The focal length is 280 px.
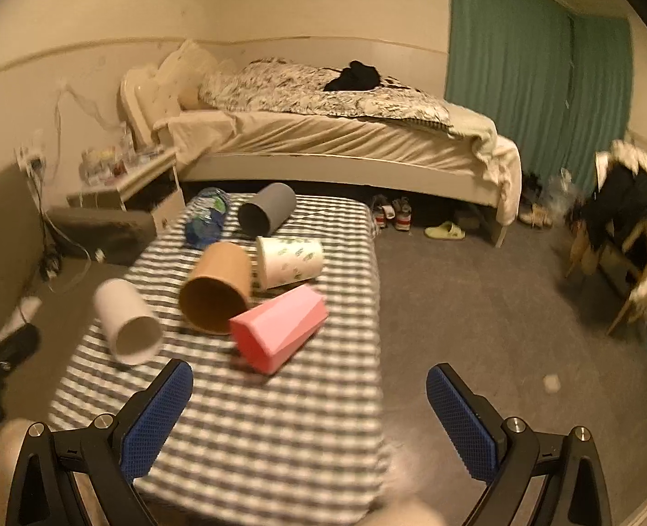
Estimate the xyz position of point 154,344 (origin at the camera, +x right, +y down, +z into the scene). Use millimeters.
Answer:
(-208, 97, 292)

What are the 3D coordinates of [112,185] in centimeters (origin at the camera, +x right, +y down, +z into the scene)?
(-82.3, -32.4, 85.4)

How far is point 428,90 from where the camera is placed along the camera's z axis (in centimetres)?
221.8

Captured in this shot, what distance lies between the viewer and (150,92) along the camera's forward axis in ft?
3.784

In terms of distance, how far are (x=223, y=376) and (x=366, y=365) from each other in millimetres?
160

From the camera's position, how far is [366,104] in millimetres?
1168

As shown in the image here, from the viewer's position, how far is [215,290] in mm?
364

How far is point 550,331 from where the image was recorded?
37.80 inches

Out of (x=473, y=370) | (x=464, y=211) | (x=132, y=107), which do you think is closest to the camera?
(x=473, y=370)

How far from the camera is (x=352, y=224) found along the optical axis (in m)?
0.527

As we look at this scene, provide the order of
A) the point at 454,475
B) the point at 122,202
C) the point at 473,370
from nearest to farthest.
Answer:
the point at 454,475 < the point at 473,370 < the point at 122,202

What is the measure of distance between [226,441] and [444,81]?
301.0 cm

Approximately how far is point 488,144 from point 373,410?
1.342 metres

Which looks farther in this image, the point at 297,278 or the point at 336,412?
the point at 297,278

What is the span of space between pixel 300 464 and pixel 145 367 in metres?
0.213

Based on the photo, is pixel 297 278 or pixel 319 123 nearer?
pixel 297 278

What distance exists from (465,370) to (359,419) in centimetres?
77.3

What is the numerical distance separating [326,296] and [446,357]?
2.349 feet

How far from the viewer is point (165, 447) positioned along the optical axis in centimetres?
20.2

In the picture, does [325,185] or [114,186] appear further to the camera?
[325,185]

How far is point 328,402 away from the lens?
26.1cm

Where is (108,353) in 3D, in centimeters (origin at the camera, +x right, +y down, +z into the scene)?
(-28.3, 11.4, 27.6)

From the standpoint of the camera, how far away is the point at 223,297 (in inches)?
13.92
